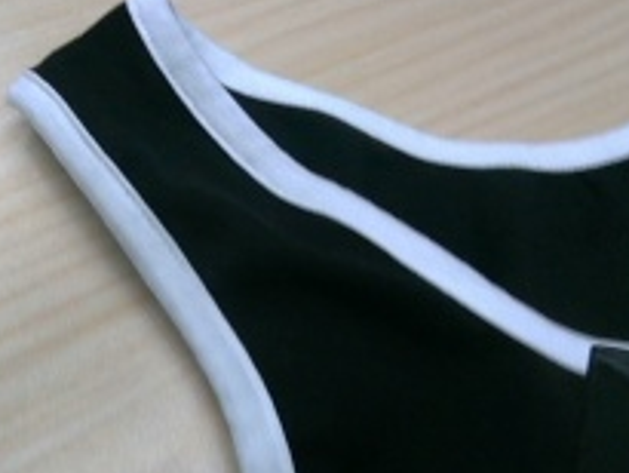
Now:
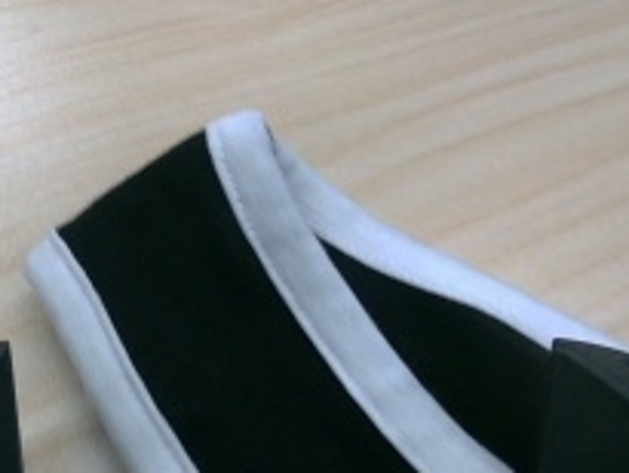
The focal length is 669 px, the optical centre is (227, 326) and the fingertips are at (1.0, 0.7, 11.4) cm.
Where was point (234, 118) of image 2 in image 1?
out of view
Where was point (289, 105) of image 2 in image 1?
[188, 5]
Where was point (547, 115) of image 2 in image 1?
[376, 4]
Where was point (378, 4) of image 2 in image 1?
out of view
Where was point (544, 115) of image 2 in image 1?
[373, 4]
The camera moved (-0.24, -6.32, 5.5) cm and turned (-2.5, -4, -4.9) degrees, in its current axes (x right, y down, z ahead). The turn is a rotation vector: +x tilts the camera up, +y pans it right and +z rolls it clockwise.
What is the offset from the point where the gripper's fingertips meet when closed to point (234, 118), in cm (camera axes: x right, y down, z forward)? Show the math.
Same point in image 1: out of view, so can't triangulate
Estimated depth ~ 12.9 cm
Right of the camera = (x - centre x) * depth / focal length = (234 - 227) * 12.9 / 669 = 0.1 cm
Down from the camera = (y - centre y) * depth / focal length = (118 - 326) * 12.9 / 669 = -4.0 cm
From the fingertips = (right, down, depth) - fingertips = (0.1, -4.0, 12.9) - (1.0, 0.7, 11.4) = (-0.9, -4.7, 1.5) cm
Between the fingers? no
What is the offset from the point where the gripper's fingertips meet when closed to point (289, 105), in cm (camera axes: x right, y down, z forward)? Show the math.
Same point in image 1: (188, 5)
Lens distortion: small
Without the rotation = (188, 5) rotated by (2.5, 4, 4.9) degrees = (264, -32)
Disparity in y = -32 - 105 = -137 px
Pixels from centre = -32 - 326 = -358 px
Depth = (focal length * move down - pixels from centre * move ahead) / disparity = (669 * (-6.32) - (-358) * 5.5) / (-137) = (-4228.08 - (-1969)) / (-137) = -2259.08 / (-137) = 16.5 cm
Right of the camera = (x - centre x) * depth / focal length = (289 - 227) * 16.5 / 669 = 1.5 cm
Down from the camera = (y - centre y) * depth / focal length = (105 - 326) * 16.5 / 669 = -5.5 cm
From the fingertips = (right, down, depth) - fingertips = (1.5, -5.5, 16.5) - (1.0, 0.7, 11.4) = (0.5, -6.2, 5.1) cm
Between the fingers? no
